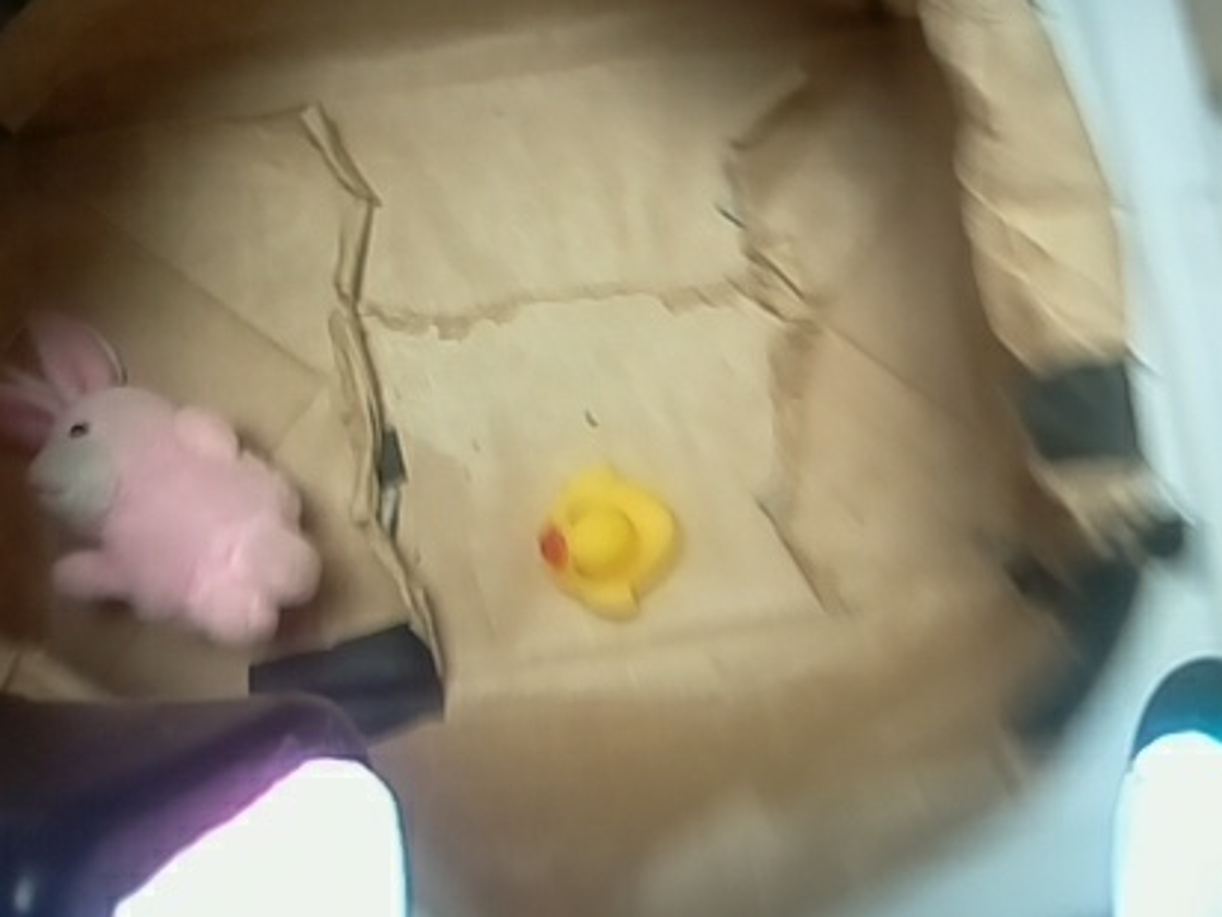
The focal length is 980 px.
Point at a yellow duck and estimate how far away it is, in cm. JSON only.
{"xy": [608, 539], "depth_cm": 23.4}
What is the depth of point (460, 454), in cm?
24.9
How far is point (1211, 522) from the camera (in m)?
0.263
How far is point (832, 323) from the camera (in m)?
0.259
